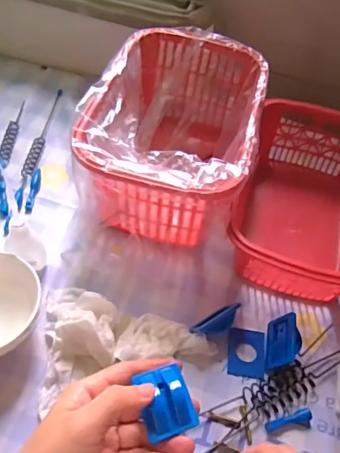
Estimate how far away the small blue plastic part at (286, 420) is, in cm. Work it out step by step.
Endpoints: (264, 425), (312, 417)
Actual size ≈ 3.8 cm
Apparent size = √((312 - 264)² + (425 - 417)²) = 49 px
Focal length ≈ 460 px
Depth = focal length · actual size / apparent size = 460 · 3.8 / 49 = 35.7 cm
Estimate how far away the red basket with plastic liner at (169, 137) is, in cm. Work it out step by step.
Endpoints: (181, 26), (181, 247)
Actual size ≈ 22.9 cm
Apparent size = 247 - 26 = 221 px
Depth = focal length · actual size / apparent size = 460 · 22.9 / 221 = 47.7 cm
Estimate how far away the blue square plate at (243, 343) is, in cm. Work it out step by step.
Endpoints: (245, 329), (245, 377)
Actual size ≈ 4.2 cm
Apparent size = 377 - 329 = 48 px
Depth = focal length · actual size / apparent size = 460 · 4.2 / 48 = 40.2 cm
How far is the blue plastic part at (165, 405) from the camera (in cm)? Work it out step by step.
Endpoints: (155, 368), (176, 436)
Actual size ≈ 4.8 cm
Apparent size = √((176 - 155)² + (436 - 368)²) = 71 px
Depth = focal length · actual size / apparent size = 460 · 4.8 / 71 = 31.1 cm
